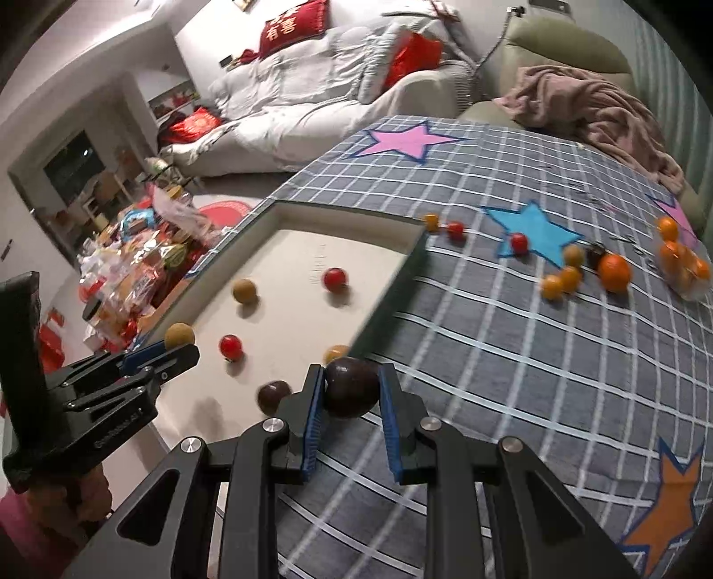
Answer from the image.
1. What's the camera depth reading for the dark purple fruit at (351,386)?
Along the camera's viewing axis, the dark purple fruit at (351,386) is 110 mm out.
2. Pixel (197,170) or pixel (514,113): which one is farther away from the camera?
Between pixel (197,170) and pixel (514,113), the more distant from the lens is pixel (197,170).
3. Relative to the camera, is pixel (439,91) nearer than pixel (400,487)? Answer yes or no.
no
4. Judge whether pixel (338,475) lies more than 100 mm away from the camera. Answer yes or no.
yes
